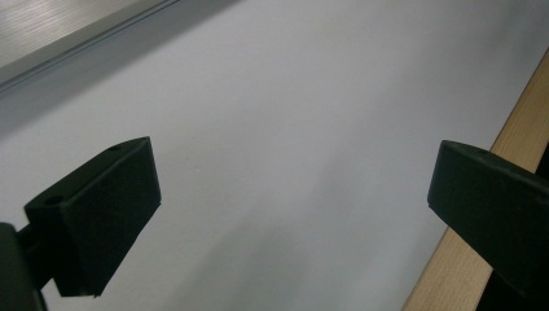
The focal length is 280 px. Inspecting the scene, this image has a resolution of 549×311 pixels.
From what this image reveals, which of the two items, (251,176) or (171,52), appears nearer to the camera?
(251,176)

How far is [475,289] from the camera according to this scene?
0.426ft

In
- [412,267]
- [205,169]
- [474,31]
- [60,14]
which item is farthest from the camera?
[474,31]

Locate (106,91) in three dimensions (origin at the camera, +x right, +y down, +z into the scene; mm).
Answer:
(-115, -44, 191)

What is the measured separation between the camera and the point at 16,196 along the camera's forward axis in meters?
0.149

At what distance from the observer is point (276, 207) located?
149 millimetres

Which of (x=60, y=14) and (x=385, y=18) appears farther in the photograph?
(x=385, y=18)

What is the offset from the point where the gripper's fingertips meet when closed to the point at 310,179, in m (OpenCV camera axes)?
(0.010, 0.011, 0.048)

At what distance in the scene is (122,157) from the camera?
0.077 meters

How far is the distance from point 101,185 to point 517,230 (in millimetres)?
96

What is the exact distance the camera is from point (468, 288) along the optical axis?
0.130 m

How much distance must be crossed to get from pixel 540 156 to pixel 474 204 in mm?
152

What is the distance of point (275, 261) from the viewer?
0.441 ft

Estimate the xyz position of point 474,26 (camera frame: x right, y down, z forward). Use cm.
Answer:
(17.6, -11.4, 24.6)

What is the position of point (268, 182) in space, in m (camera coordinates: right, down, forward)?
(-0.003, 0.015, 0.157)

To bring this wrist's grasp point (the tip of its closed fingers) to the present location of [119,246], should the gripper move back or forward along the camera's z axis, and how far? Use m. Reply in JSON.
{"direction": "back", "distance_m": 0.038}

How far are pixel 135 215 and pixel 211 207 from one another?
69 mm

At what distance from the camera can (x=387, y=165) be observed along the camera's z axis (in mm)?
166

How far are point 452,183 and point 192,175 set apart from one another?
0.410 feet

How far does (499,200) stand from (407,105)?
0.462ft

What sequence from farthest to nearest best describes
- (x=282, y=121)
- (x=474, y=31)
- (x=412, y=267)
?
(x=474, y=31) → (x=282, y=121) → (x=412, y=267)

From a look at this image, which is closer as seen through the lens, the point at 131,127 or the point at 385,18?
the point at 131,127

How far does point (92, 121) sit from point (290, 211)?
137 mm

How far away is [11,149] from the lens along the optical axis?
0.539 feet

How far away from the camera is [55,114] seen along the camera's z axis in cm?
17.9

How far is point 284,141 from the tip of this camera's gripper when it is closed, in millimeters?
62

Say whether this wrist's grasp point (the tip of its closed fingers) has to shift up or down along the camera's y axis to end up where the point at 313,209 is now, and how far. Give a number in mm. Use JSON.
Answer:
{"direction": "down", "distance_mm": 26}
